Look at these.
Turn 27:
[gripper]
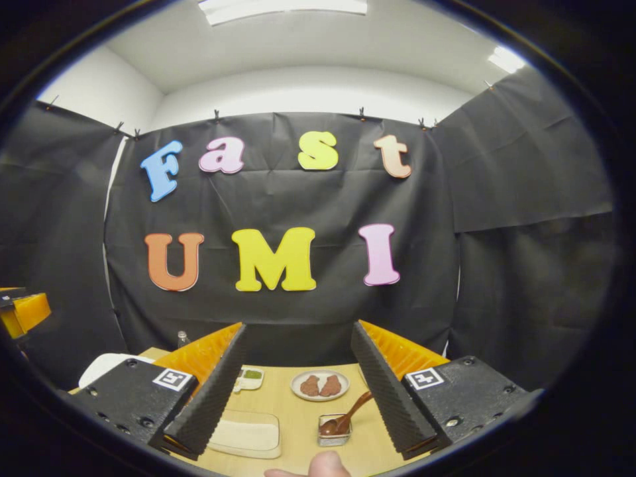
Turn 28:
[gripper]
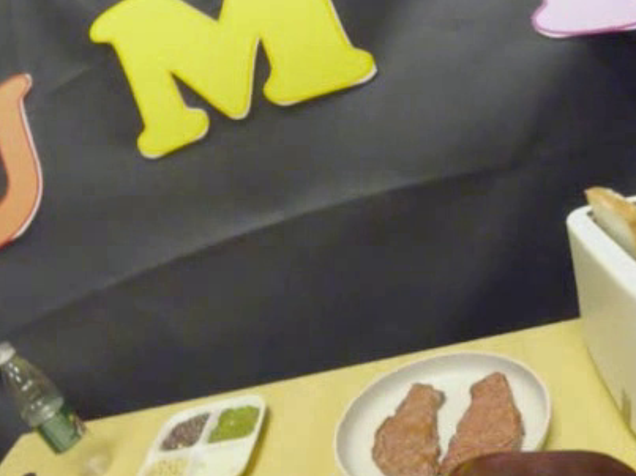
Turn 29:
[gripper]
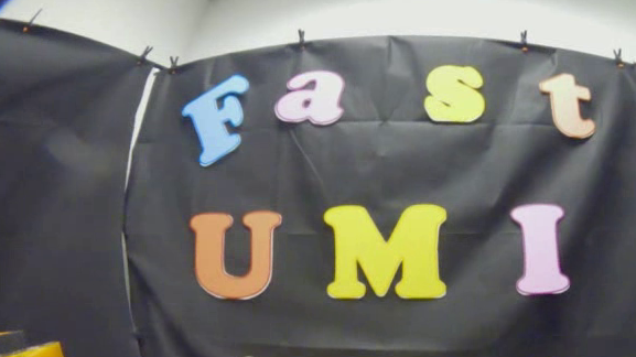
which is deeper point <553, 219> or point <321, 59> Point <321, 59>.
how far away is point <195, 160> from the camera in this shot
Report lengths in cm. 124.0 centimetres.
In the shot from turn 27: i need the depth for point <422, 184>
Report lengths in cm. 103.5 centimetres.
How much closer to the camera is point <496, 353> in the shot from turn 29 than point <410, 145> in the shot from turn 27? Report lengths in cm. 29.4 centimetres.
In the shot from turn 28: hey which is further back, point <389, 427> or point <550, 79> Point <550, 79>.
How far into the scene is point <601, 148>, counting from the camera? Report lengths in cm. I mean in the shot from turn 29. 92.7 centimetres.
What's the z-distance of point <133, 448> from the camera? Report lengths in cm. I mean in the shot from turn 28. 60.4 centimetres.
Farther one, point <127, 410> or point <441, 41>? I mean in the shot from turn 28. Point <127, 410>.
